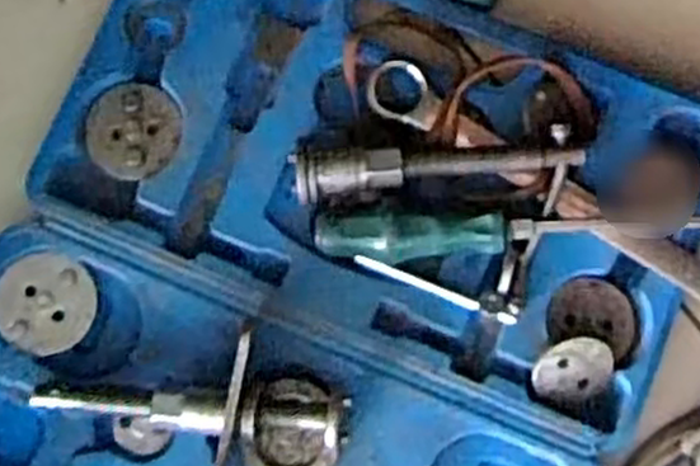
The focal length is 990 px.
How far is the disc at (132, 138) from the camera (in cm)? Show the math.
Endpoints: (132, 81), (132, 184)
Real span ≈ 5.6 cm
Apparent span = 184 − 81 = 103 px
Distance from the camera = focal length × real span ÷ apparent span = 990 × 5.6 ÷ 103 = 53.8 cm
